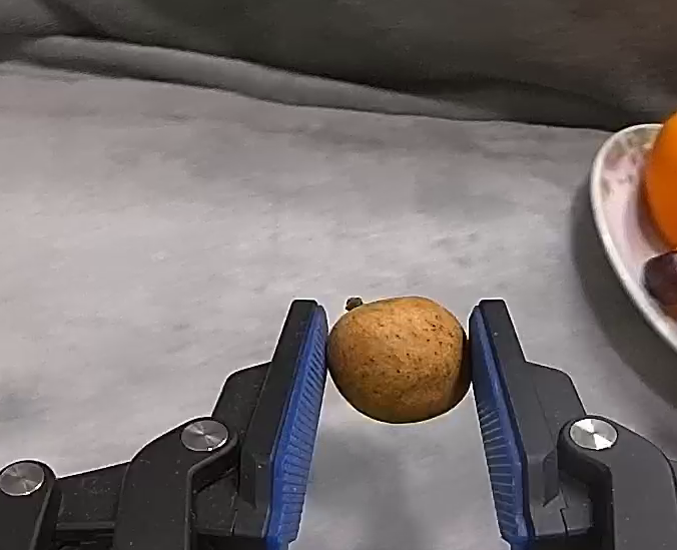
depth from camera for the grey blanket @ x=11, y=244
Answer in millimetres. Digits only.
201
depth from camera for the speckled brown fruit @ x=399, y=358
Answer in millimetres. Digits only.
115
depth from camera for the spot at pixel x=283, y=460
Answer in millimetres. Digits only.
83
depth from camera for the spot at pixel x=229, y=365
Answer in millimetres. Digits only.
200
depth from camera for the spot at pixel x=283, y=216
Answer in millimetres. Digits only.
242
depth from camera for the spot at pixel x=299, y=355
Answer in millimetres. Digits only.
106
